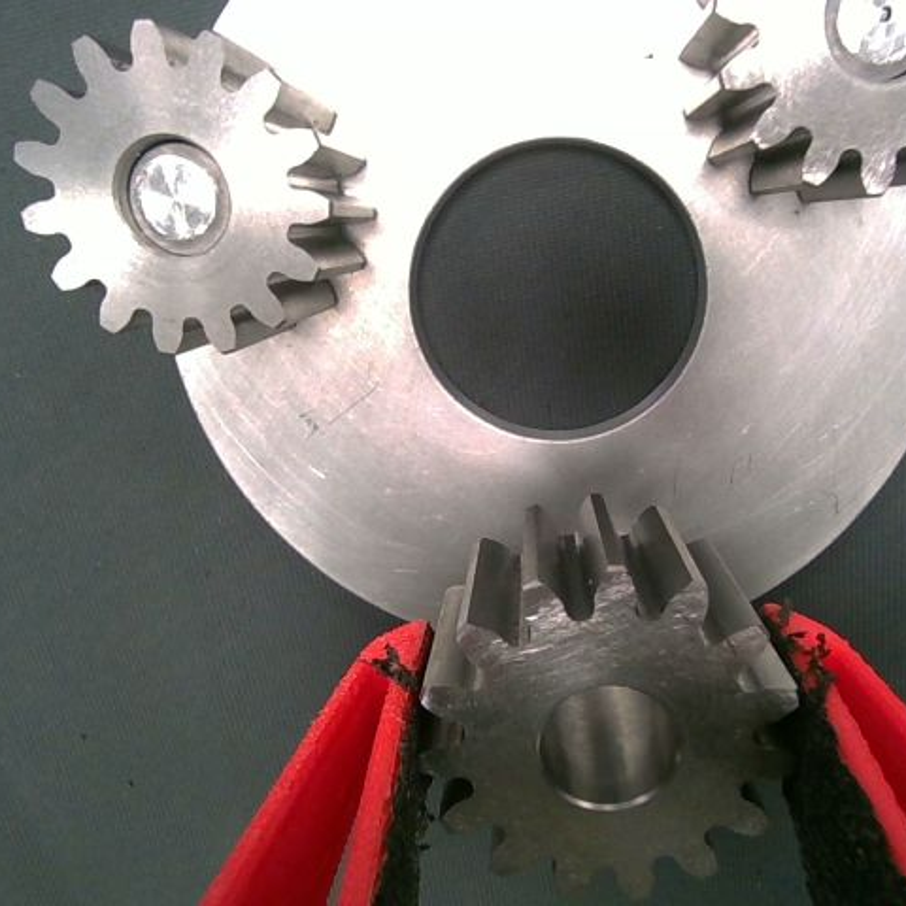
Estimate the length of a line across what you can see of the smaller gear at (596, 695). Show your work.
Physical size ≈ 3.6 cm
Edge pixels: (431, 662), (760, 728)
Size in the image = sqrt((760 - 431)^2 + (728 - 662)^2) = 336 px
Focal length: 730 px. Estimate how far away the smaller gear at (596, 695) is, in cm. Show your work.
Distance = focal length * physical size / size in the image = 730 * 3.6 / 336 = 7.8 cm
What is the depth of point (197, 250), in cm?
9.9
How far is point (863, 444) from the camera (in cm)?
13.1
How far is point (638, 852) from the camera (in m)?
0.082
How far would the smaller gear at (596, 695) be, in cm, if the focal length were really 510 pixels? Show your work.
Distance = focal length * physical size / size in the image = 510 * 3.6 / 336 = 5.5 cm
